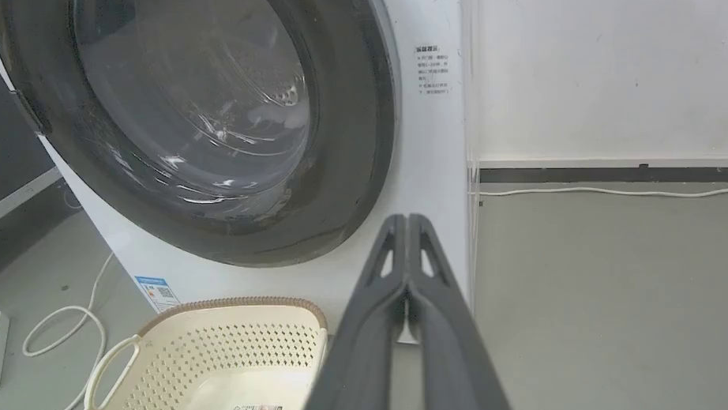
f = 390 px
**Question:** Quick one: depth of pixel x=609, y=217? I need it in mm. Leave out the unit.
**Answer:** 830

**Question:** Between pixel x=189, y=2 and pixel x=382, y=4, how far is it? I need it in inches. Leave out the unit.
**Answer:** 9.1

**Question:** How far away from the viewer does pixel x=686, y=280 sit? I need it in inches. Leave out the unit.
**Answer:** 25.8

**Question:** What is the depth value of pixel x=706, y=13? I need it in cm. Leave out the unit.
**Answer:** 68.2

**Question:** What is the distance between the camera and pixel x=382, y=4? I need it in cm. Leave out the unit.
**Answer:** 34.0

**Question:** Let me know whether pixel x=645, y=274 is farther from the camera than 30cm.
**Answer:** Yes

